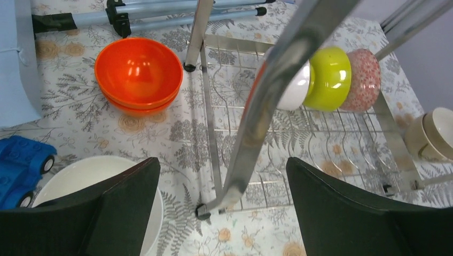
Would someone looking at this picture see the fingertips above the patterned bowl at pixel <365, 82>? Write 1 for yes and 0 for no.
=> 0.
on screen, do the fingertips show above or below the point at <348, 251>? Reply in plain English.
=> In the picture, the fingertips are above the point at <348, 251>.
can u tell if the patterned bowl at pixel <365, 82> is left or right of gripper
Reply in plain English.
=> Right for the patterned bowl at pixel <365, 82>.
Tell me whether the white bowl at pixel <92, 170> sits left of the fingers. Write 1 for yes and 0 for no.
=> 1
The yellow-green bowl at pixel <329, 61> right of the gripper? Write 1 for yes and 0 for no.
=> 1
